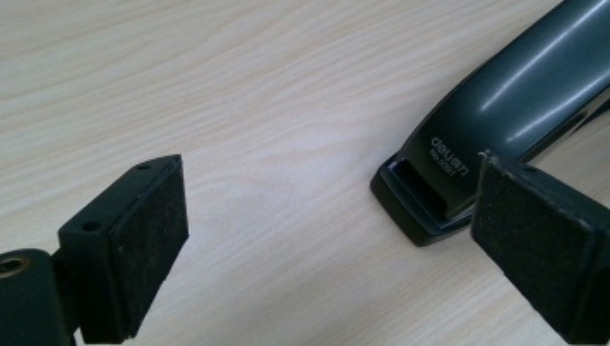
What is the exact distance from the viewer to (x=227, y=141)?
0.215 metres

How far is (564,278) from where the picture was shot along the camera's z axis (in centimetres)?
7.4

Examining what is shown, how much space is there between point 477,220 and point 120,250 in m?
0.090

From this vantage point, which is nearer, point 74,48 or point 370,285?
point 370,285

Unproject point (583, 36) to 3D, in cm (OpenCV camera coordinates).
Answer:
(11.6, -5.7, 15.4)

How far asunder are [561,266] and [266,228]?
13.6 centimetres

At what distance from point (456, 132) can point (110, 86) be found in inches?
7.93

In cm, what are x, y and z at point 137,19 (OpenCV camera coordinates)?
(-11.7, -10.7, 25.9)

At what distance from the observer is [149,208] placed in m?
0.084

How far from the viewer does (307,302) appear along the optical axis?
174mm

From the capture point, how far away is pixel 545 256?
0.259ft

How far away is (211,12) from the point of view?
26.6cm

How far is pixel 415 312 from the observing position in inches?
6.86

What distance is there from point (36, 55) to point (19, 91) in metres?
0.030

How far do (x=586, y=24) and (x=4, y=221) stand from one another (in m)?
0.284

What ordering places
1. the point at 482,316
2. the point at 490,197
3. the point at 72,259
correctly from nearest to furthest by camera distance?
the point at 72,259 → the point at 490,197 → the point at 482,316

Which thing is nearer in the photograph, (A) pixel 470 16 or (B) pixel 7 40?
(B) pixel 7 40

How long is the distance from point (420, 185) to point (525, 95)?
60 millimetres

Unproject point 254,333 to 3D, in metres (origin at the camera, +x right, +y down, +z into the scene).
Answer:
(-0.023, 0.072, 0.166)

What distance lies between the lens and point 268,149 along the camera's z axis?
213mm

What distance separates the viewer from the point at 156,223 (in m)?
0.088

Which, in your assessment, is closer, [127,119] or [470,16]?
[127,119]

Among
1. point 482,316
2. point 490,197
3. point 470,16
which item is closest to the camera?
point 490,197
